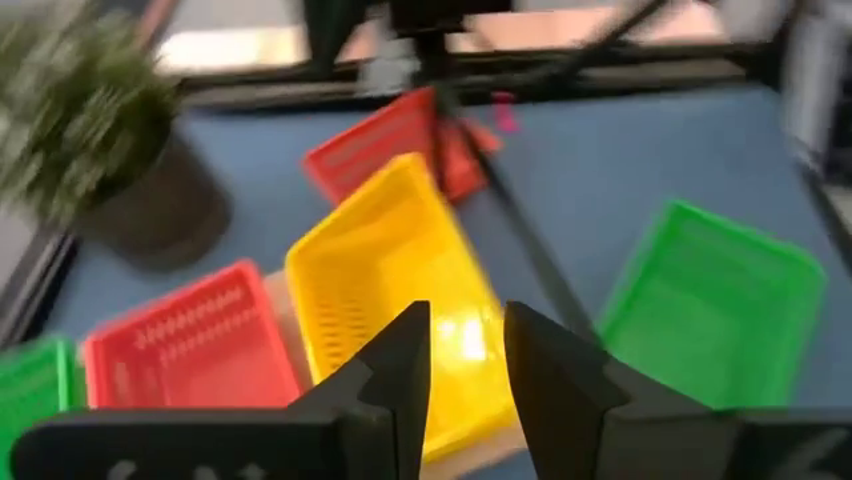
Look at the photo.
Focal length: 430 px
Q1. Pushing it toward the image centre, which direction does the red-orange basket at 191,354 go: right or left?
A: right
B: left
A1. A: right

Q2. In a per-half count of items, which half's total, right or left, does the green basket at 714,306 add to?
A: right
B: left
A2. A: right

